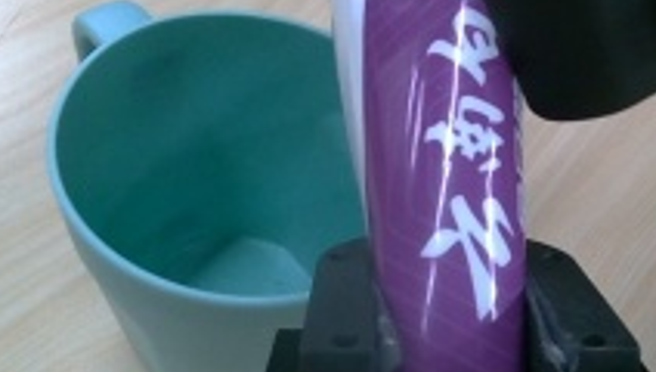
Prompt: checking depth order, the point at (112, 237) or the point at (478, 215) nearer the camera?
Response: point at (478, 215)

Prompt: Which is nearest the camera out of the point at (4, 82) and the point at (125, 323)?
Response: point at (125, 323)

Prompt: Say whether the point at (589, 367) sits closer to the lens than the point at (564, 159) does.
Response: yes

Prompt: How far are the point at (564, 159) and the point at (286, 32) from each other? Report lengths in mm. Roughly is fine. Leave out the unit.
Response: 185

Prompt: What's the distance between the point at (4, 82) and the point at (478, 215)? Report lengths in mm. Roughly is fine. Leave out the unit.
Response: 257

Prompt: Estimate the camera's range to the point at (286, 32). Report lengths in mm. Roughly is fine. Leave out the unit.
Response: 184

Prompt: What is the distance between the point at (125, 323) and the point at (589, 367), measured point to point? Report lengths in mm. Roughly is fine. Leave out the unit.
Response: 128

